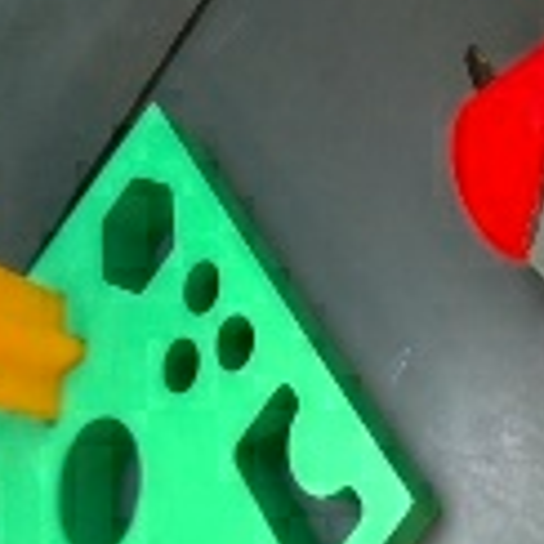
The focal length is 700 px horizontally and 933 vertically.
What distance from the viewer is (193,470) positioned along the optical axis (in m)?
0.353

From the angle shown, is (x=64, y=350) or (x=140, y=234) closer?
(x=64, y=350)

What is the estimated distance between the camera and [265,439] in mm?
361

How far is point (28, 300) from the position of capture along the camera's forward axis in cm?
38.8

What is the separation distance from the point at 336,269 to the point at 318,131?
0.220ft

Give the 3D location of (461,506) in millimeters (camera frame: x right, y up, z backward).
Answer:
(93, -85, -338)

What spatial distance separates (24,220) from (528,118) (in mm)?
362

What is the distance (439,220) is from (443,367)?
0.060 metres

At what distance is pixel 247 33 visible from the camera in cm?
45.7

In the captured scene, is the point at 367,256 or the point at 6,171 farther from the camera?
the point at 6,171

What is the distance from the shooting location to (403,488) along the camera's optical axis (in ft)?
0.998

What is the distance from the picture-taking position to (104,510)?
1.357 feet

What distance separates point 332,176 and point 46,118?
7.79 inches

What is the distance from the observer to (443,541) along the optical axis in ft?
1.113

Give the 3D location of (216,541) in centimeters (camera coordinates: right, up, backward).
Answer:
(-2.5, -9.4, -34.0)

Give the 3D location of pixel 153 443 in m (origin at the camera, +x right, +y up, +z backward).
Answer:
(-0.058, -0.064, -0.367)

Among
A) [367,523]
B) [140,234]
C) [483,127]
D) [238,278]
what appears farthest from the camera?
[140,234]

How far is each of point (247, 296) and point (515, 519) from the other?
6.01 inches

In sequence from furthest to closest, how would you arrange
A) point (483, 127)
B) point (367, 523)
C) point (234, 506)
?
point (234, 506) → point (367, 523) → point (483, 127)

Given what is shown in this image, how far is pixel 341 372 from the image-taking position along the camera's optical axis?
1.141ft

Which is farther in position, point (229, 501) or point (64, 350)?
point (64, 350)

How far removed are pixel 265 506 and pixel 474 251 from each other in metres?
0.143

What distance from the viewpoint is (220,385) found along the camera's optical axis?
356mm
